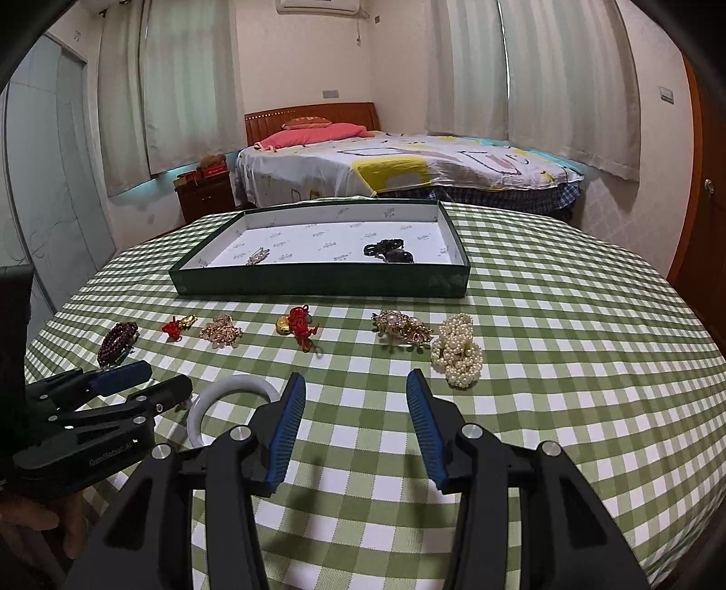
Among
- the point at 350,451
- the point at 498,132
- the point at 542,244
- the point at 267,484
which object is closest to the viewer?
the point at 267,484

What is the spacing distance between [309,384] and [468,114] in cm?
209.6

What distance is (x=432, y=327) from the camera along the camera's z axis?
22.0 centimetres

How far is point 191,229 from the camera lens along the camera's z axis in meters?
0.518

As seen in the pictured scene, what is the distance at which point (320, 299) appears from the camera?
0.863 feet

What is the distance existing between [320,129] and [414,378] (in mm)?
2383

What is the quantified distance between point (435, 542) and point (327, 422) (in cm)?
9.6

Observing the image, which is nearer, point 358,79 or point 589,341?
point 589,341

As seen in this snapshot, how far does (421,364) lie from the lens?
0.625 ft

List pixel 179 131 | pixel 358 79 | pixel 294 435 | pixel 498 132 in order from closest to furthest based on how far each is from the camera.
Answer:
1. pixel 294 435
2. pixel 498 132
3. pixel 179 131
4. pixel 358 79

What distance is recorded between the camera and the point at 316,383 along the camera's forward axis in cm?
18.5

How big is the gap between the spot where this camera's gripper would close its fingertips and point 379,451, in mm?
46

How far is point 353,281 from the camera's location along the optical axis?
25.2 centimetres

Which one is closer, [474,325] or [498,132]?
[474,325]

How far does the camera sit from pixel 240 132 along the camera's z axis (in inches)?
74.79

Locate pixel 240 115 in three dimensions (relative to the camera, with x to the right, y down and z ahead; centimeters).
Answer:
(-97.0, -168.3, 180.3)

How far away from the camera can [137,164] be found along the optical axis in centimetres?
154.1

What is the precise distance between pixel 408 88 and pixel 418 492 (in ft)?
9.206

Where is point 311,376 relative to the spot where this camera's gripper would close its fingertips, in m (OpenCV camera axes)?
(-0.031, 0.009, 0.061)

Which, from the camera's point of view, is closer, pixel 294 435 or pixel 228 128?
pixel 294 435

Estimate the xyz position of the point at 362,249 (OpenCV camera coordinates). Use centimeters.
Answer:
(1.1, -7.7, 34.0)

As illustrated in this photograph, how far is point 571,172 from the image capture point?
1.018 meters

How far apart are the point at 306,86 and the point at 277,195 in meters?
1.886

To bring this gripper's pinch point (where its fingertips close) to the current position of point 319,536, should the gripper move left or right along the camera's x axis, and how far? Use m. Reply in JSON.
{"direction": "left", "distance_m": 0.018}

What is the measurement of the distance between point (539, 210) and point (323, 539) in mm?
1357

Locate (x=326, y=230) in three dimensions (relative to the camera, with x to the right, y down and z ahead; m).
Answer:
(-0.042, -0.121, 0.404)

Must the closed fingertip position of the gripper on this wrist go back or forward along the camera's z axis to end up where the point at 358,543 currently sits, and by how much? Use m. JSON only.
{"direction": "back", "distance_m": 0.031}
